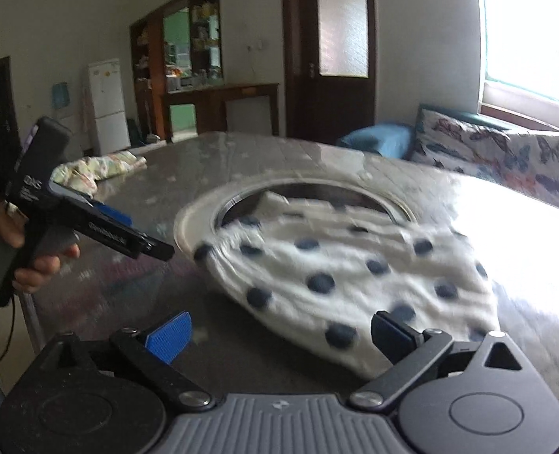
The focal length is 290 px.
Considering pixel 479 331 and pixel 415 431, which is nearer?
pixel 415 431

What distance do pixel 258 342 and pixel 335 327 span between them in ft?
0.200

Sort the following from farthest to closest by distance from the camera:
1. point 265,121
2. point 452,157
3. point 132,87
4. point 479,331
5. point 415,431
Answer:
point 132,87 > point 265,121 > point 452,157 > point 479,331 > point 415,431

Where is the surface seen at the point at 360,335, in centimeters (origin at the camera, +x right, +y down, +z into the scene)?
(5.7, 7.5, 19.0)

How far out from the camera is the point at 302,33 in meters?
2.346

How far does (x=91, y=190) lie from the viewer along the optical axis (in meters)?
0.495

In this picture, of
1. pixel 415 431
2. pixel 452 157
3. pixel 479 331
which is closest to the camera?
pixel 415 431

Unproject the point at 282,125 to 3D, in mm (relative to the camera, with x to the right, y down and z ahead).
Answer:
(26, -977, 2731)

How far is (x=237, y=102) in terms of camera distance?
287.4 centimetres

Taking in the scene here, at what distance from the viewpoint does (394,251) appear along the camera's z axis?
269 millimetres

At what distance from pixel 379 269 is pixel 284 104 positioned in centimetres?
264.5

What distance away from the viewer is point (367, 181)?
507 millimetres

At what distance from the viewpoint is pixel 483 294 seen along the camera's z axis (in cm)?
22.2

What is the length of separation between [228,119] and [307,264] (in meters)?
3.093

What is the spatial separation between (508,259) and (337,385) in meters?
0.285

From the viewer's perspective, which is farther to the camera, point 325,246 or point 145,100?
point 145,100

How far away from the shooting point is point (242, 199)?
0.455 meters

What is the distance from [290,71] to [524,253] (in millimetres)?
2579

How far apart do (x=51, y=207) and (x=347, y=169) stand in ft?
1.647

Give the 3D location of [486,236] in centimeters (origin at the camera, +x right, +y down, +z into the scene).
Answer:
(29.0, 0.8, 34.0)

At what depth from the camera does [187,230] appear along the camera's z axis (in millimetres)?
371

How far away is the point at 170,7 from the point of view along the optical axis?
3.074 metres

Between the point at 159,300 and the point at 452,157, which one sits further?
the point at 452,157
